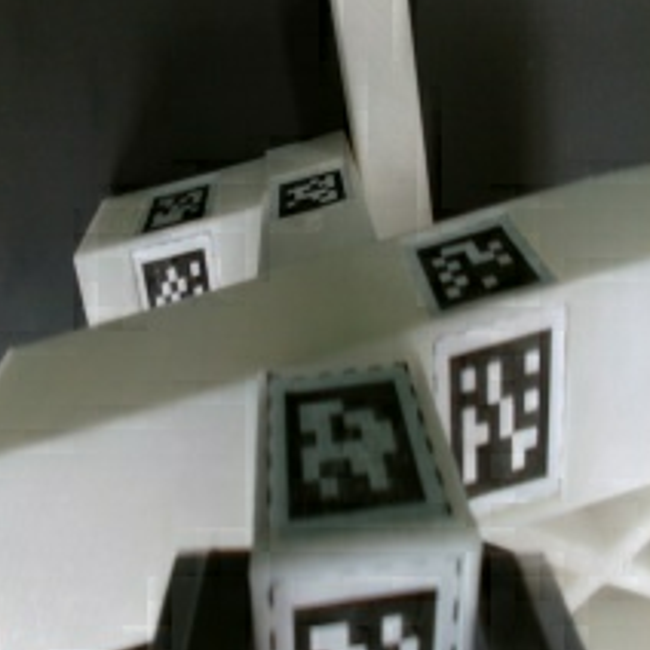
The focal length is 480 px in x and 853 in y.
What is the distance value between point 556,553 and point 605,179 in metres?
0.052

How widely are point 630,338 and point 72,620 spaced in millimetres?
117

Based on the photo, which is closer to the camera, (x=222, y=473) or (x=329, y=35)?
(x=222, y=473)

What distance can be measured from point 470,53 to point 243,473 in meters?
0.131

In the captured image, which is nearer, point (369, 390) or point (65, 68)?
point (369, 390)

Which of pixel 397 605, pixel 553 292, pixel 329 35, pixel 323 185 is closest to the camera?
pixel 397 605

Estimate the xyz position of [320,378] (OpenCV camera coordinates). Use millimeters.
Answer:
(-1, 5, 80)

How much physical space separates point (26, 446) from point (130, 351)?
0.072 feet

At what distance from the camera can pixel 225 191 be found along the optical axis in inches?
6.68

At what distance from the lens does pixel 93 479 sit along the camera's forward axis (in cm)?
9.4

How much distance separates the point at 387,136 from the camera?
15.6 centimetres

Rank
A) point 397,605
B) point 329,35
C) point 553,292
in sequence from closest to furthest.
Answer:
point 397,605 < point 553,292 < point 329,35

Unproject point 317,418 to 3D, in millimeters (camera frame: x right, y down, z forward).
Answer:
(-1, 8, 75)

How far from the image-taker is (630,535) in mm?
117

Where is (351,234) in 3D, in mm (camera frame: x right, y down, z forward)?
(7, -14, 129)

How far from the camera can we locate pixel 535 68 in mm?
183

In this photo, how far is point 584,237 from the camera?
0.332ft

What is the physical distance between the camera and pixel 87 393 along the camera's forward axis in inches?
3.90

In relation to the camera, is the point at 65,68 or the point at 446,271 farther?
the point at 65,68

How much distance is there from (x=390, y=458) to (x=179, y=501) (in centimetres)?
4.9

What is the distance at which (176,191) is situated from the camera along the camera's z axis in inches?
6.92

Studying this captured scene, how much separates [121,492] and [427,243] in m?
0.073

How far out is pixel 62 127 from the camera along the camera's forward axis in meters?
0.175
